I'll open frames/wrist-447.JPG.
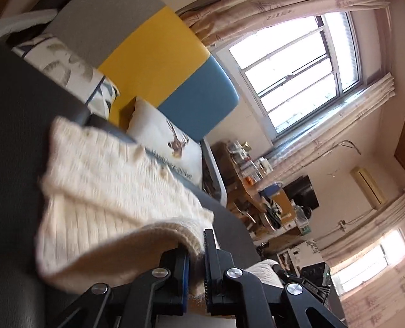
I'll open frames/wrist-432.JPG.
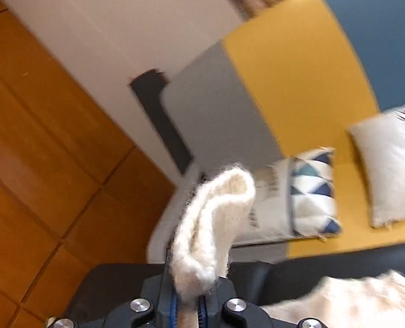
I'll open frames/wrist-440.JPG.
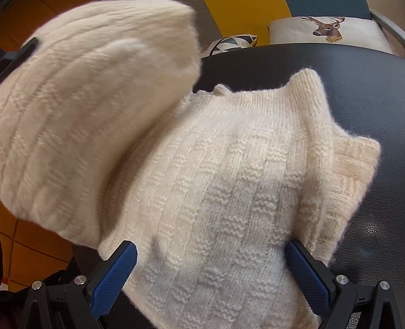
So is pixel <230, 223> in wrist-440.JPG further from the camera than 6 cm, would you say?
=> yes
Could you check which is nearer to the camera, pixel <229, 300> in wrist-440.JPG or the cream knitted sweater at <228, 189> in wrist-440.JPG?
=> pixel <229, 300> in wrist-440.JPG
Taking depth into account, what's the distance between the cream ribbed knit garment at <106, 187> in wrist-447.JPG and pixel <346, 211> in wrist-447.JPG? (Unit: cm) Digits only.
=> 331.8
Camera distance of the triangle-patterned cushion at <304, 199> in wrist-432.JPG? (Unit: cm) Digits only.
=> 63.4
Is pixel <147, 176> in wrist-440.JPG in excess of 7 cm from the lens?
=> yes
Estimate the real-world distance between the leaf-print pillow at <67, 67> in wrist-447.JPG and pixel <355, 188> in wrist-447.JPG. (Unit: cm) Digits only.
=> 366.7
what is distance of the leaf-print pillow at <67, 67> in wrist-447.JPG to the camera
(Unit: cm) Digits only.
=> 51.1
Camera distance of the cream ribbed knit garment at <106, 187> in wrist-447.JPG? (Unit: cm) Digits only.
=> 28.7
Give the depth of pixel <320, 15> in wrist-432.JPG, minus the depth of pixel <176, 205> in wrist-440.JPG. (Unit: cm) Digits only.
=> 44.8
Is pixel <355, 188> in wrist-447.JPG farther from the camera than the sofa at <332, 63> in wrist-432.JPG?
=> yes
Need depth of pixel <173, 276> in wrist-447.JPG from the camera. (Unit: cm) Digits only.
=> 7.6
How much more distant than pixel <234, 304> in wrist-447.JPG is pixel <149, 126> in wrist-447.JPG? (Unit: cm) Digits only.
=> 77.6
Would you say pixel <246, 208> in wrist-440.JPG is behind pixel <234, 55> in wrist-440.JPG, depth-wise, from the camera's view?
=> no
